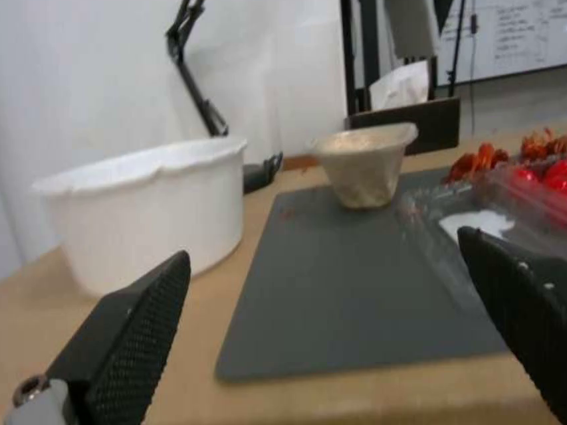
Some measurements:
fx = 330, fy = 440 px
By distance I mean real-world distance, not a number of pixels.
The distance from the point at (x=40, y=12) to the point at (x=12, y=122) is 9 inches.
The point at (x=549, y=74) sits 99 inches from the camera.
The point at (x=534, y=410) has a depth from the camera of 6 inches.
